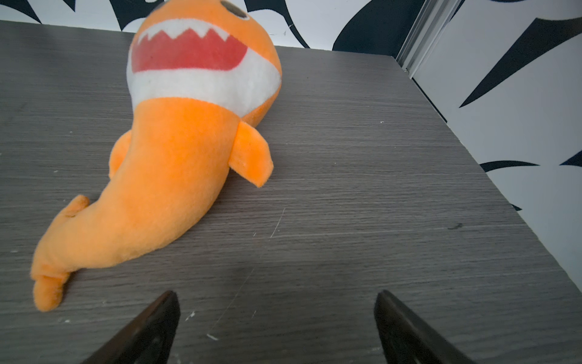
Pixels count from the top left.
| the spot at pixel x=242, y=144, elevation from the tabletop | 4.9 cm. |
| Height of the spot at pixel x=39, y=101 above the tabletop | 0.0 cm. |
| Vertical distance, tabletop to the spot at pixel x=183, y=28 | 9.7 cm. |
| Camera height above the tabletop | 15.0 cm. |
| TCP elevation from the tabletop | 4.5 cm. |
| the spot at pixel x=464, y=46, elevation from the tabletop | 4.8 cm. |
